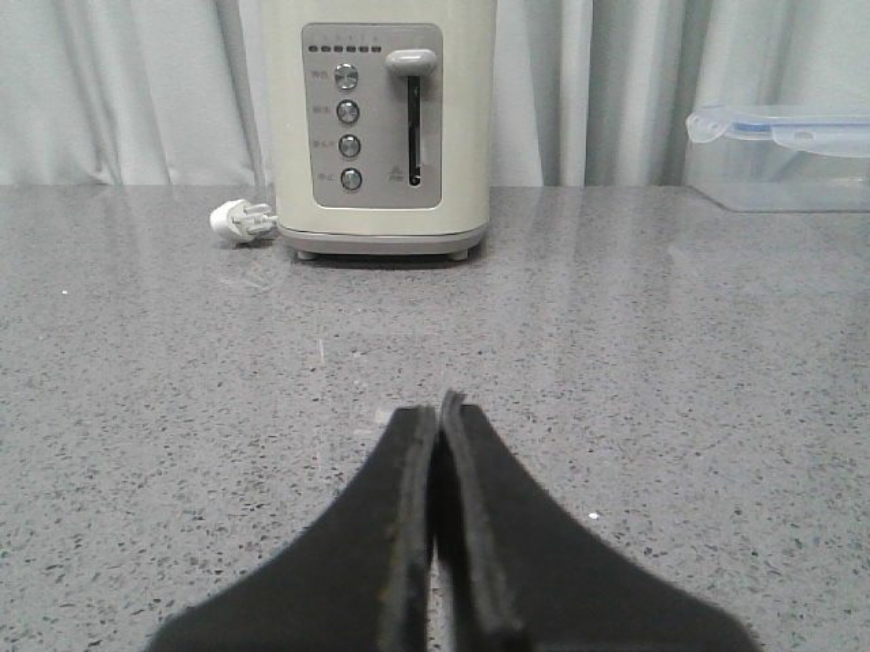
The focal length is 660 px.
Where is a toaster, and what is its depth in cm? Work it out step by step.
Position in the image: (373, 129)
Endpoints: (270, 125), (488, 132)
Size in the image = sqrt((488 - 270)^2 + (132 - 125)^2) = 218 px
Physical size ≈ 13.8 cm
Distance = focal length * physical size / size in the image = 660 * 13.8 / 218 = 41.8 cm
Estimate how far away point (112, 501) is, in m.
0.238
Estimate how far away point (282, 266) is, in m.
0.459
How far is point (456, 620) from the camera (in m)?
0.084
